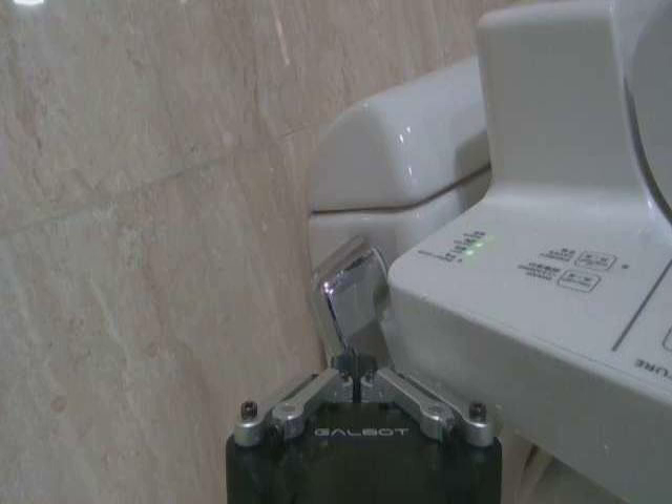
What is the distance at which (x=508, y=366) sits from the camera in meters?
0.126

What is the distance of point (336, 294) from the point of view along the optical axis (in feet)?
0.781

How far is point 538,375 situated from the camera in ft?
0.383

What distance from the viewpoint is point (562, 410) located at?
0.366ft

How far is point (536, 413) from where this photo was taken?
0.396 ft
